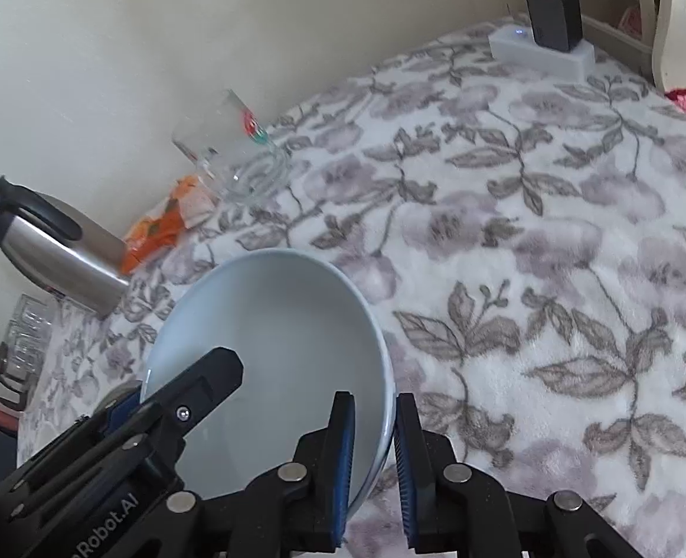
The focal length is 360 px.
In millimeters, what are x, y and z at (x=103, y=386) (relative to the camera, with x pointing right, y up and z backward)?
(-326, -135, -395)

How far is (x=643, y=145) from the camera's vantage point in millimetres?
205

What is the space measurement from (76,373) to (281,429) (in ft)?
1.702

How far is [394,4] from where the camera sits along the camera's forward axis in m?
0.395

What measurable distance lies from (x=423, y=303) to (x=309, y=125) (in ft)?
0.969

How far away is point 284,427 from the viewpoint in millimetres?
145

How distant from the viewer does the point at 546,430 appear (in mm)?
163

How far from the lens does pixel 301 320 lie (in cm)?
14.9

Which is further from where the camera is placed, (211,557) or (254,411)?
(254,411)

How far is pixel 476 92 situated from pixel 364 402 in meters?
0.332

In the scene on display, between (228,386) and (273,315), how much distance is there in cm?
3.8

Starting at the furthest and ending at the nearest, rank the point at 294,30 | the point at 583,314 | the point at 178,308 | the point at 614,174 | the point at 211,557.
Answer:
the point at 294,30, the point at 614,174, the point at 583,314, the point at 178,308, the point at 211,557

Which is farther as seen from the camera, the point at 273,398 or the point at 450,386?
the point at 450,386

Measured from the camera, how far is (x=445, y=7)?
40.0 cm

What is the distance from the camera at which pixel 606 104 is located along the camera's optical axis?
0.789 feet

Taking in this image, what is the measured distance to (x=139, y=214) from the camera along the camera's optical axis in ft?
1.919

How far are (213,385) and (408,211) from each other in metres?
0.204

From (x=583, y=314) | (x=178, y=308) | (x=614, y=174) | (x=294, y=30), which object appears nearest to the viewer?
(x=178, y=308)

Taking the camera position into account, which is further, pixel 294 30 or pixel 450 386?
pixel 294 30

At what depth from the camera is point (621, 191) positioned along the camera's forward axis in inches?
7.91

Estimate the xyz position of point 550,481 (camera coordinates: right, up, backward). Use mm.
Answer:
(110, -107, -148)

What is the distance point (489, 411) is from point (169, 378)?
0.558 ft

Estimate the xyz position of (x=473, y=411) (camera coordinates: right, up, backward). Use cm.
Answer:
(7.5, -7.5, -18.8)
